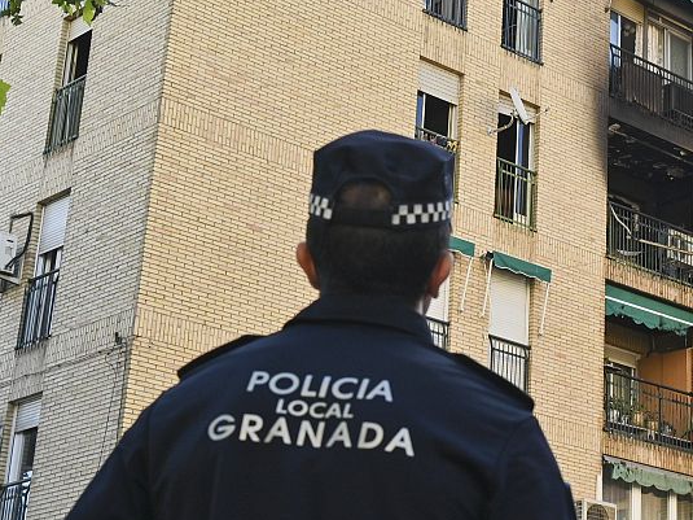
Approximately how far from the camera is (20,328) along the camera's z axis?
24225 millimetres

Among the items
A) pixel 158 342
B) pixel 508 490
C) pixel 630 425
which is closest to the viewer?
pixel 508 490

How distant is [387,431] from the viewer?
2746mm

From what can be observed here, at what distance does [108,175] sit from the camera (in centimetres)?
2287

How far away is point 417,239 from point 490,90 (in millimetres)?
22717

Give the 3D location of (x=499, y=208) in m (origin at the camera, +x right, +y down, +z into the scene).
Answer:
(2.27, -0.77, 25.19)

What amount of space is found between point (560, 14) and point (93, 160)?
26.4 ft

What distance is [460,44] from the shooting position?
2533cm

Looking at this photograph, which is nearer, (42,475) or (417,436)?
(417,436)

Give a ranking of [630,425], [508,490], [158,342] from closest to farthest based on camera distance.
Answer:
[508,490] → [158,342] → [630,425]

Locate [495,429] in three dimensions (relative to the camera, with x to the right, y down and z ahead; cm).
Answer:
(24, 28, 276)

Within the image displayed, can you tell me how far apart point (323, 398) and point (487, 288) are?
21.8 metres

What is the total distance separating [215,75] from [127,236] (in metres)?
2.44

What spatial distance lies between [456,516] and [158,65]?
20032mm

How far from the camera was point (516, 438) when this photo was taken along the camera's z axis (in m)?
2.77

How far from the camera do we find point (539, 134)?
26.0 metres

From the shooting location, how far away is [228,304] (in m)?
22.2

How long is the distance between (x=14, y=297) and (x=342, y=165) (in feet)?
72.4

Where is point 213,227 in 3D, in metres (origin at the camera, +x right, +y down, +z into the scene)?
(-1.68, -0.42, 22.19)

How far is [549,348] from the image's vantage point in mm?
25023

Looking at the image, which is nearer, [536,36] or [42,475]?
[42,475]

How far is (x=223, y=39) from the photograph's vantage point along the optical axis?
2285 centimetres

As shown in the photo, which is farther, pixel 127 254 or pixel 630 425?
pixel 630 425
